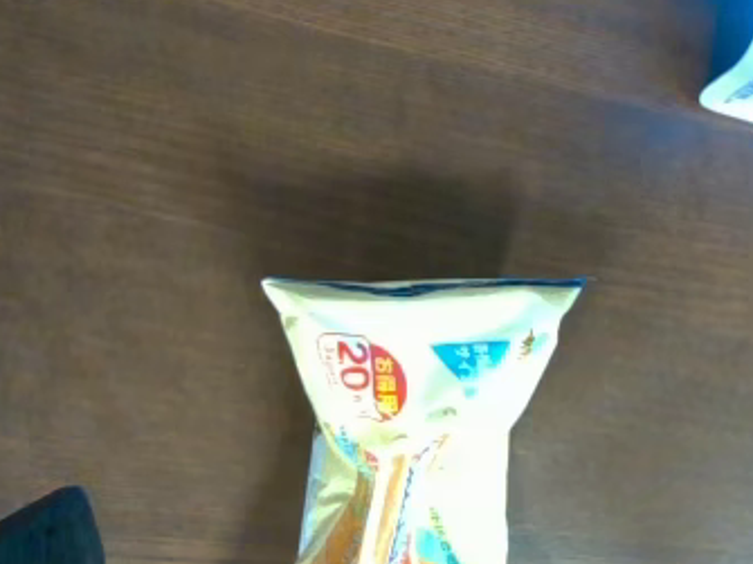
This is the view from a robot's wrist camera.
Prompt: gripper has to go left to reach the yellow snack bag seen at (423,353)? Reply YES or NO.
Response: YES

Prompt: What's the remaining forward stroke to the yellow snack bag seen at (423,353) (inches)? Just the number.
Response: 6.7

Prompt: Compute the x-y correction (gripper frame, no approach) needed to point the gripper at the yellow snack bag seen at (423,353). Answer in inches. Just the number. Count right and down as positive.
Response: [-0.6, 3.3]

